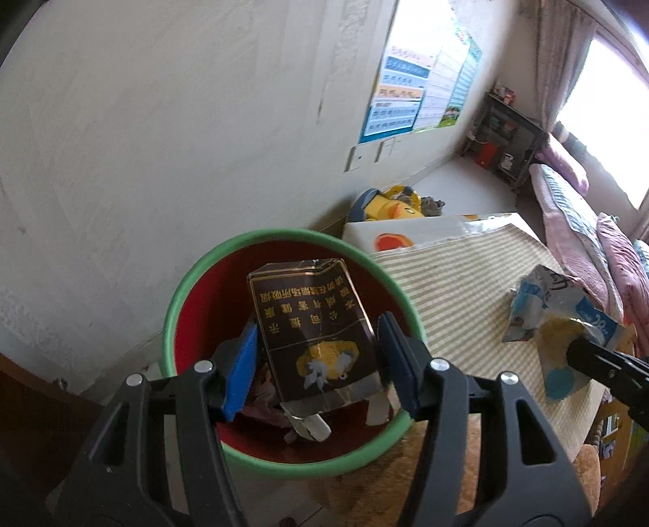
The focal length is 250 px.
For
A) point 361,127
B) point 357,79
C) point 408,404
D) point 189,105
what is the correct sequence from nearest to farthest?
point 408,404, point 189,105, point 357,79, point 361,127

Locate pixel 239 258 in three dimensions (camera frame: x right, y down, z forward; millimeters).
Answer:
(-92, 5, 267)

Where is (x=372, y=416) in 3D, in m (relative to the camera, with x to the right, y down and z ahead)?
(0.021, 0.070, 0.090)

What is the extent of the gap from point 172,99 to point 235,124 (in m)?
0.130

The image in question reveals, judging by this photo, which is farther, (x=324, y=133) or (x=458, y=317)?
(x=324, y=133)

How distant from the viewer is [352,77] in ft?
1.547

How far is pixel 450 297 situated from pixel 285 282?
0.863ft

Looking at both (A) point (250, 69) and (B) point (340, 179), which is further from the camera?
(B) point (340, 179)

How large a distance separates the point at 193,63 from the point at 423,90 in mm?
850

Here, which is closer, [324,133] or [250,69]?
[250,69]

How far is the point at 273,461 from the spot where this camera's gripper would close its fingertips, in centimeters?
12.3

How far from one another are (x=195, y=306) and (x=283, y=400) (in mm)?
186

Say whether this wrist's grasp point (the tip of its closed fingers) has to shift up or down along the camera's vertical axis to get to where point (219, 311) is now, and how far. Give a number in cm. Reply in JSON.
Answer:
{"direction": "down", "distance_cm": 3.4}

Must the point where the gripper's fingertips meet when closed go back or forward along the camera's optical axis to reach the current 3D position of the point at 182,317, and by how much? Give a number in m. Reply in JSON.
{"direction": "forward", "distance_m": 0.080}

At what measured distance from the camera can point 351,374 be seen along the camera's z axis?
9.6 centimetres

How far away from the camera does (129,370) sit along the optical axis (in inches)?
18.88

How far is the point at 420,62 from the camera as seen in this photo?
23.70 inches

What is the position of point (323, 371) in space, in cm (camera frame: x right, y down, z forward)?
(0.0, 5.0, 9.7)

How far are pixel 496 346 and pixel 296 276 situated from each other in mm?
300

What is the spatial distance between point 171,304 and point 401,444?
0.231 metres

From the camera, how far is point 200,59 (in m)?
0.231

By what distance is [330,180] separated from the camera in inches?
27.92

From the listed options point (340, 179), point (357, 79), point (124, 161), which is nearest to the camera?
point (124, 161)

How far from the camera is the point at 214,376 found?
0.074 meters

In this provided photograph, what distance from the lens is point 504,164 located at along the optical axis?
1868 mm

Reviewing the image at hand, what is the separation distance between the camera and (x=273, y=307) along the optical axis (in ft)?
0.367

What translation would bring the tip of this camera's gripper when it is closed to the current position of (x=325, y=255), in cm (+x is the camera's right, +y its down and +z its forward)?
(0.3, -3.3, 15.6)
